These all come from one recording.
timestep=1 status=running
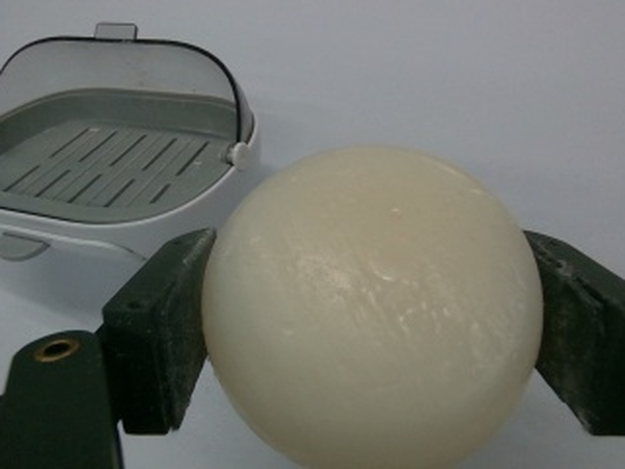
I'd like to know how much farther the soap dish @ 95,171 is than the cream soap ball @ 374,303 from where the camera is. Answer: approximately 11.0 cm
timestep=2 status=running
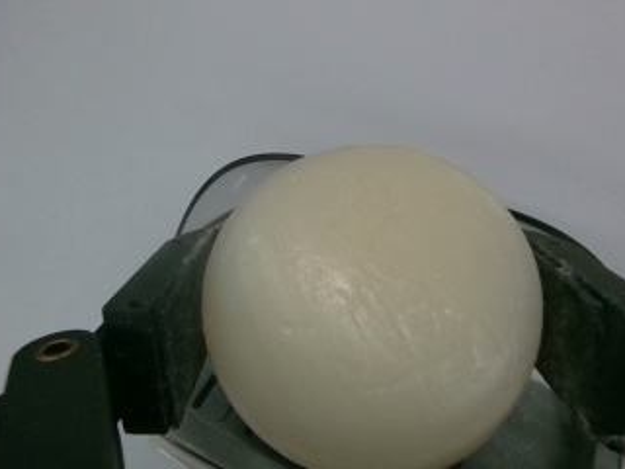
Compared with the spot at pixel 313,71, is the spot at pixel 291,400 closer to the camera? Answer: yes
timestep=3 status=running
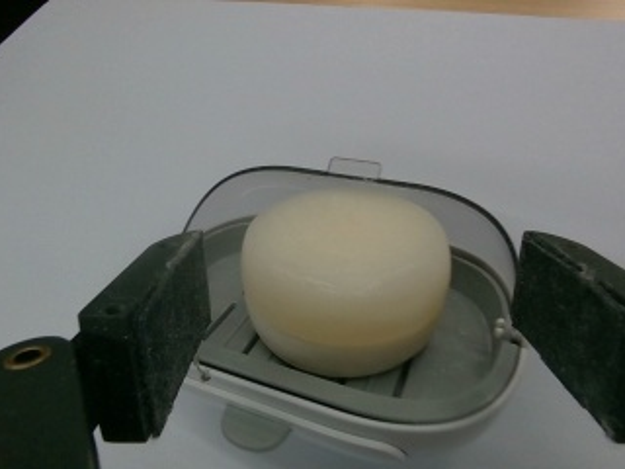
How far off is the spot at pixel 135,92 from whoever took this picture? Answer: approximately 32.6 cm
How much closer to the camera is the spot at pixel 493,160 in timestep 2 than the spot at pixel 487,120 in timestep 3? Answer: 4.4 cm
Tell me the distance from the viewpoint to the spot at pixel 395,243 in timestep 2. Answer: approximately 7.1 cm
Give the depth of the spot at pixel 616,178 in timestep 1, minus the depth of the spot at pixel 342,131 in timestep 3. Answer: -7.9 cm
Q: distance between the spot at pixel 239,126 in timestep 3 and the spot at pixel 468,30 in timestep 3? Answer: approximately 16.1 cm
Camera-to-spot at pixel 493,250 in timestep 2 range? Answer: approximately 7.2 cm
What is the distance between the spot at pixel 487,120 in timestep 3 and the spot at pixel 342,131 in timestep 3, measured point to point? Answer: approximately 8.0 cm
